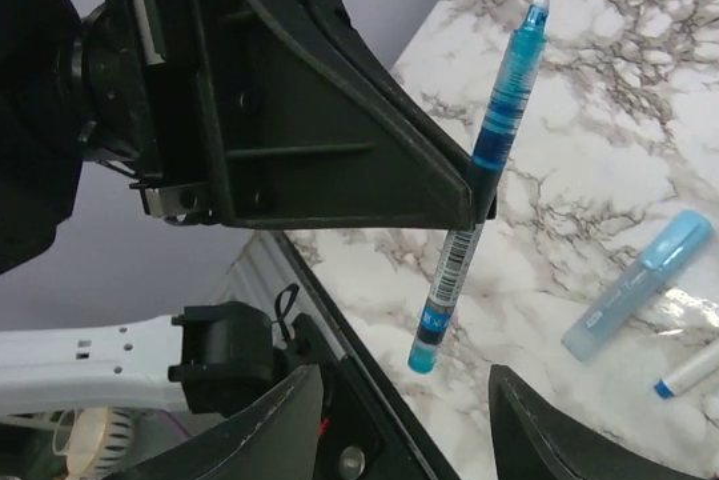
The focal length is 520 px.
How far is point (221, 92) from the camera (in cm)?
15.5
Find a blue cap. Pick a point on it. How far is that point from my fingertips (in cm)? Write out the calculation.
Where the fingertips would meet: pixel (404, 379), depth ≈ 14.9 cm
Blue cap: pixel (681, 239), depth ≈ 32.2 cm
Forward = object depth - fingertip depth = 32.2 - 14.9 = 17.3 cm
Right of the fingertips ≈ 16.4 cm
Down from the fingertips ≈ -6.3 cm
Total distance = √(forward² + right² + down²) = √(17.3² + 16.4² + (-6.3)²) = 24.7 cm
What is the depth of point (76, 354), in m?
0.37
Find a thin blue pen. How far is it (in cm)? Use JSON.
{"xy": [521, 60], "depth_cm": 12.9}
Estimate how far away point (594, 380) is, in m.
0.34
